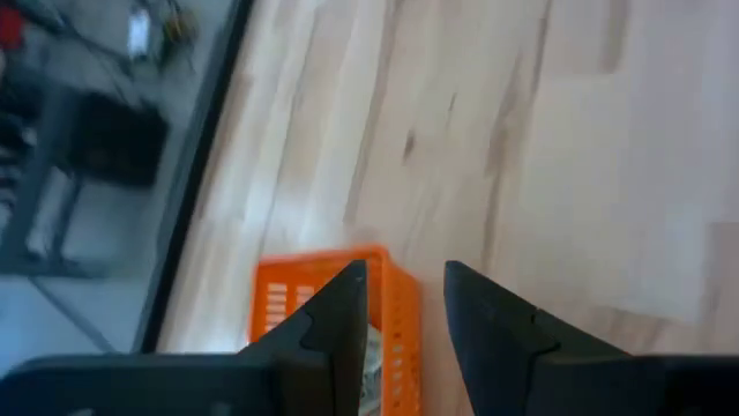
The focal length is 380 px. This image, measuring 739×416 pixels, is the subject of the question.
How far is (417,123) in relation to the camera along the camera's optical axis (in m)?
0.278

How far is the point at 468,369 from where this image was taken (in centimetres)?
8.6

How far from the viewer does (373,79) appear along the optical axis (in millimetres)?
314

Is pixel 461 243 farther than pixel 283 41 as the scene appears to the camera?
No

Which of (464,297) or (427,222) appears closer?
(464,297)

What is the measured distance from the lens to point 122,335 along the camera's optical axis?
2112mm

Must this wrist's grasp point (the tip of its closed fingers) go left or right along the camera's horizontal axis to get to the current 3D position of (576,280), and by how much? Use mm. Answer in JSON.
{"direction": "right", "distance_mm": 97}

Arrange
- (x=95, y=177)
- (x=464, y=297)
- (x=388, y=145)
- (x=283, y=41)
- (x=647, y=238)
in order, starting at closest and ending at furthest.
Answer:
(x=464, y=297) → (x=647, y=238) → (x=388, y=145) → (x=283, y=41) → (x=95, y=177)

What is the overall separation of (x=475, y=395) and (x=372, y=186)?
8.49 inches

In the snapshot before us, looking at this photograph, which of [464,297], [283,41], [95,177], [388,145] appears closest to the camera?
[464,297]

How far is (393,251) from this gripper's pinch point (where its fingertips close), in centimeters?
15.5

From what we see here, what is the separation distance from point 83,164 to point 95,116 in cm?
28.0

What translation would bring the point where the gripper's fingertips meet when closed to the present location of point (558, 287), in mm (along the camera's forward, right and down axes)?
(90, 89, 22)

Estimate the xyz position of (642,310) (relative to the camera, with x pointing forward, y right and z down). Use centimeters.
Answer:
(17.6, 12.9, 4.7)

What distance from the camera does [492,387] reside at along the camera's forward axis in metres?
0.074

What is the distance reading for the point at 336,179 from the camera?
31.3 centimetres

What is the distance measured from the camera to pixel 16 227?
212.9 cm

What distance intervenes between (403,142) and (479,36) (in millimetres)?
91

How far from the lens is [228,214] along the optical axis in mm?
391

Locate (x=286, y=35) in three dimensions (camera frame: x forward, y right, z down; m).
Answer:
(0.404, -0.093, -0.191)

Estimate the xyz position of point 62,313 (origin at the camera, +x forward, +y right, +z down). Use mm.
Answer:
(2667, -2236, 737)

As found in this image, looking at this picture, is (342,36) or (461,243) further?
(342,36)

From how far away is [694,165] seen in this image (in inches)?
6.99

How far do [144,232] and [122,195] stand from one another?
0.489 meters

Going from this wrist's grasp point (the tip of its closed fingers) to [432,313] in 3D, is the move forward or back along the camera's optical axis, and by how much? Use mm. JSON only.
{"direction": "forward", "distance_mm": 127}

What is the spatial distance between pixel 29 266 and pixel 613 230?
118.95 inches

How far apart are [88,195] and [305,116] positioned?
3302mm
